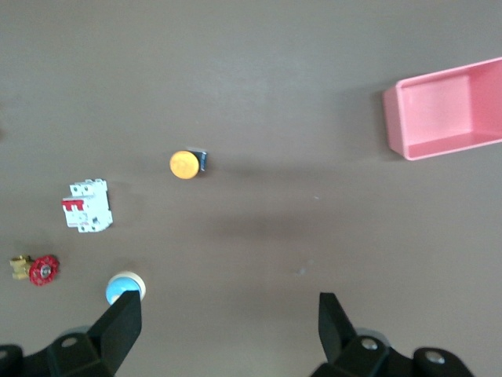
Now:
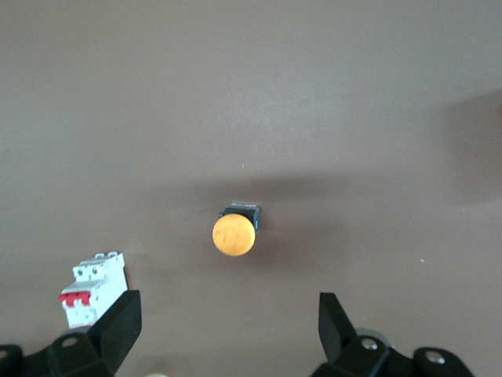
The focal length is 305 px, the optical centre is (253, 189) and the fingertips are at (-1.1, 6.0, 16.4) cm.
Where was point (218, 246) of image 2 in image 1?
[173, 171]
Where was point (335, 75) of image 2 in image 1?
[264, 63]
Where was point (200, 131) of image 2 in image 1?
[167, 95]
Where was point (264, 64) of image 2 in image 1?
[216, 50]
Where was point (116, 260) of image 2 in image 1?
[101, 184]
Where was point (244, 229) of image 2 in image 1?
[191, 160]
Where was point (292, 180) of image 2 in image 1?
[230, 134]
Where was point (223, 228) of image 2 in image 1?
[177, 160]
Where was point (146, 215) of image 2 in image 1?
[124, 153]
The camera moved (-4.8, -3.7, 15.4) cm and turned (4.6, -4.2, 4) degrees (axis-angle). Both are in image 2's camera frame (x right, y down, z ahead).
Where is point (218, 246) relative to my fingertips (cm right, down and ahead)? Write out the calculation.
Match in image 1: (173, 171)
Lens distortion: small
Without the rotation = (173, 171) rotated by (-4.6, 4.2, -4) degrees = (196, 200)
Parallax in y = 200 - 246 = -46 px
Pixels from centre = 200 - 189 = 11 px
Depth = (focal length * move down - pixels from centre * move ahead) / parallax = (305 * (-3.7) - 11 * 15.4) / (-46) = (-1128.5 - 169.4) / (-46) = -1297.9 / (-46) = 28.2 cm
Right of the camera = (x - centre x) * depth / focal length = (218 - 253) * 28.2 / 305 = -3.2 cm
Down from the camera = (y - centre y) * depth / focal length = (246 - 189) * 28.2 / 305 = 5.3 cm
From the fingertips = (right, down, depth) - fingertips = (-3.2, 5.3, 28.2) - (-1.1, 6.0, 16.4) = (-2.1, -0.7, 11.8) cm
Between the fingers? no
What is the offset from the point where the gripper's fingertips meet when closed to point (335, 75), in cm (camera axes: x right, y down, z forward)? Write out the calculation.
Match in image 1: (264, 63)
Lens distortion: small
Without the rotation = (264, 63) rotated by (-4.6, 4.2, -4) degrees = (278, 89)
Parallax in x = 278 - 335 = -57 px
Pixels from centre = 278 - 253 = 25 px
Depth = (focal length * move right - pixels from centre * move ahead) / parallax = (305 * (-4.8) - 25 * 15.4) / (-57) = (-1464 - 385) / (-57) = -1849 / (-57) = 32.4 cm
Right of the camera ~ 8.8 cm
Down from the camera ~ -12.2 cm
From the fingertips = (right, down, depth) - fingertips = (8.8, -12.2, 32.4) - (-1.1, 6.0, 16.4) = (9.9, -18.2, 16.0) cm
Between the fingers? no
